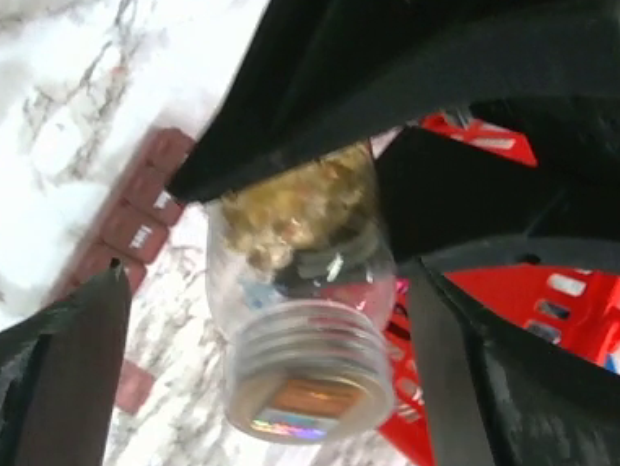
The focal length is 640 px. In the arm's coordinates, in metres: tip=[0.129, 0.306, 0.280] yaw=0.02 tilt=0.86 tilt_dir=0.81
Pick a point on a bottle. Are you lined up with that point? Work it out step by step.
Bottle: at (300, 282)
Spot straight below the gripper: (258, 280)
Error right in the picture ≈ 0.007 m
Error up in the picture ≈ 0.000 m
Picture right, in the arm's axes = (cos(yaw), sin(yaw)) = (cos(0.02), sin(0.02)) = (1.000, 0.020)
Picture up, in the arm's axes = (-sin(yaw), cos(yaw)) = (-0.020, 1.000)
Move = error right * picture right + error up * picture up = 0.007 * (1.000, 0.020) + 0.000 * (-0.020, 1.000) = (0.007, 0.000) m
Goal = tip + move = (0.129, 0.306) + (0.007, 0.000) = (0.136, 0.306) m
Length of the move = sqrt(0.007^2 + 0.000^2) = 0.007 m
Lined up (within 0.02 m)? 0.007 < 0.02, so yes
